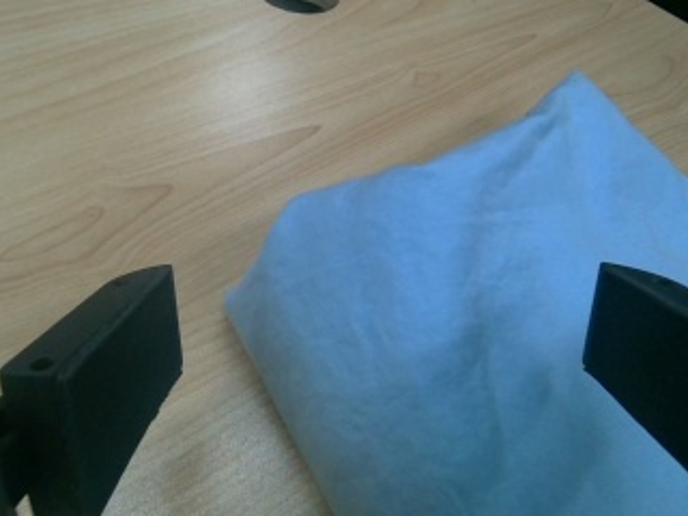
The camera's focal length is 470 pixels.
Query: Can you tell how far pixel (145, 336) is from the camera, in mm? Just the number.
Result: 77
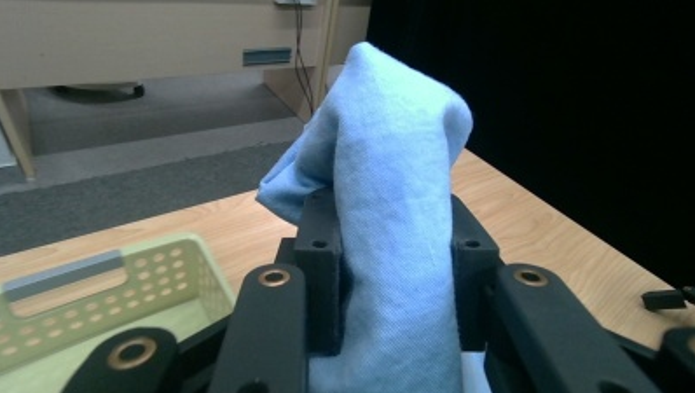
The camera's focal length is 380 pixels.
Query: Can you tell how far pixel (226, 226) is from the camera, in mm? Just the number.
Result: 478
